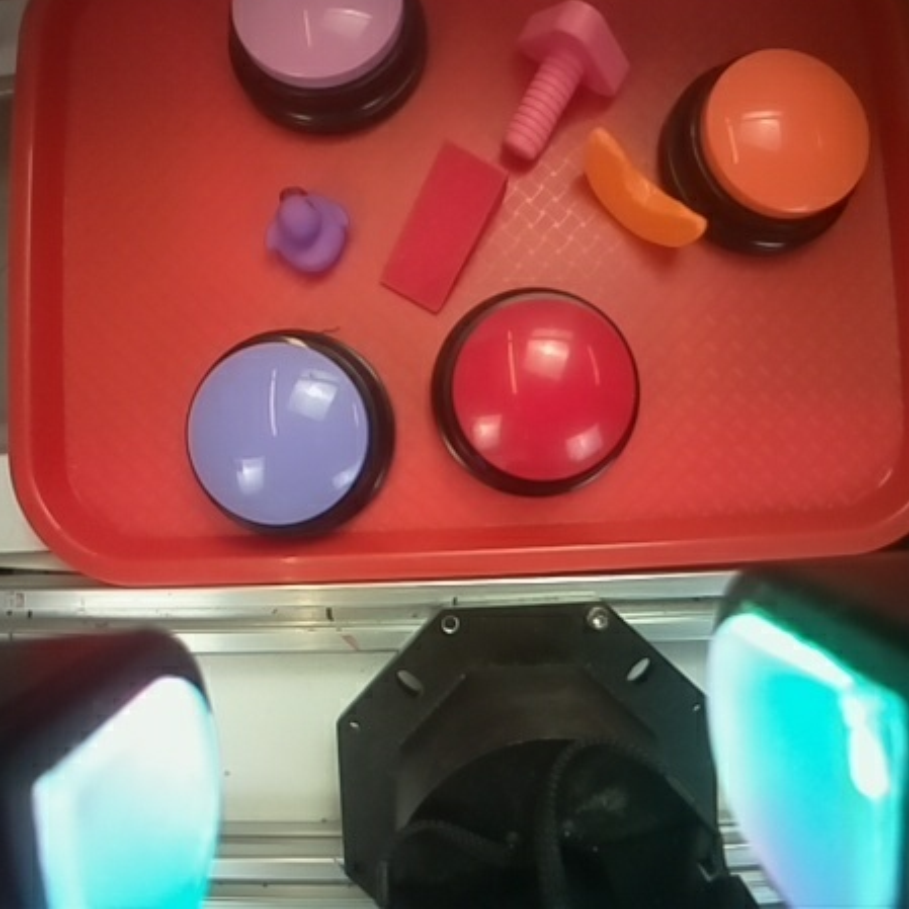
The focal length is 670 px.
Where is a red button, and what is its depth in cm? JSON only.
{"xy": [537, 389], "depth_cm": 25.9}
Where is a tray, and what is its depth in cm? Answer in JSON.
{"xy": [827, 464], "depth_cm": 29.1}
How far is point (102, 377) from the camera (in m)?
0.286
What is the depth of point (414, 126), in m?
0.293
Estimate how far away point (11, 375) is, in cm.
27.7
